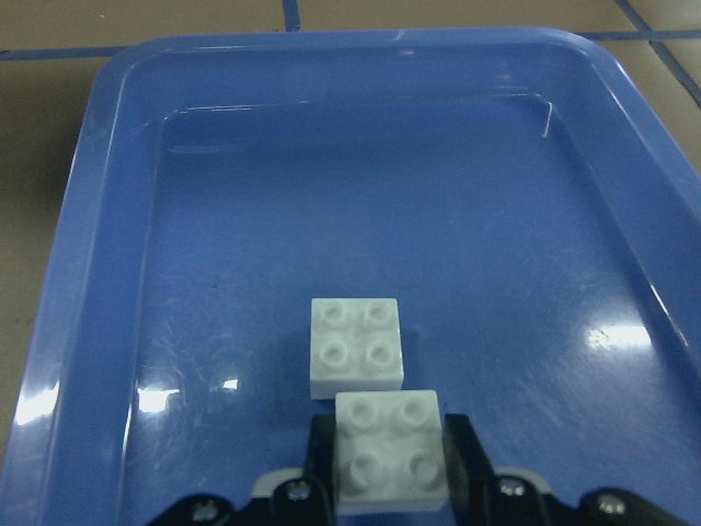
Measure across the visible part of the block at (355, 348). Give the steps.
Physical size ~ 3.2 cm
Edge pixels: (310, 348), (401, 348)
Apparent size = 401 - 310 = 91 px
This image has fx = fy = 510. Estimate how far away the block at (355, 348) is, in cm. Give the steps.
Distance = focal length * physical size / apparent size = 510 * 3.2 / 91 = 17.9 cm
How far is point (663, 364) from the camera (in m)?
0.20
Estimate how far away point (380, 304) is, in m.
0.19
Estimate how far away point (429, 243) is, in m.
0.23
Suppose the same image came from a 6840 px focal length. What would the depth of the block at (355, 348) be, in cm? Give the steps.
Distance = focal length * physical size / apparent size = 6840 * 3.2 / 91 = 240.5 cm
